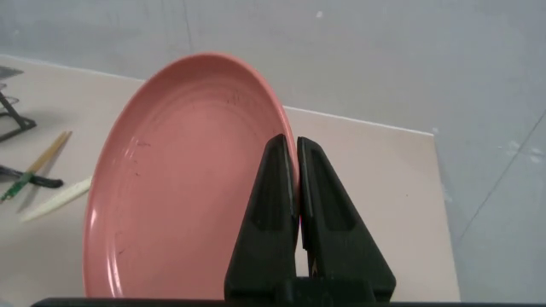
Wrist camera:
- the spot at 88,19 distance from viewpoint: 80.2 centimetres.
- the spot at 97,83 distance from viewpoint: 82.1 centimetres.
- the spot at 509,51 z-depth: 49.9 centimetres.
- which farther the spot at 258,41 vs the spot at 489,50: The spot at 258,41.
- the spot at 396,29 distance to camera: 54.1 centimetres.
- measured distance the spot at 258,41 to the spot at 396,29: 29.7 centimetres.
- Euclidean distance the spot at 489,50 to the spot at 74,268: 75.0 centimetres.
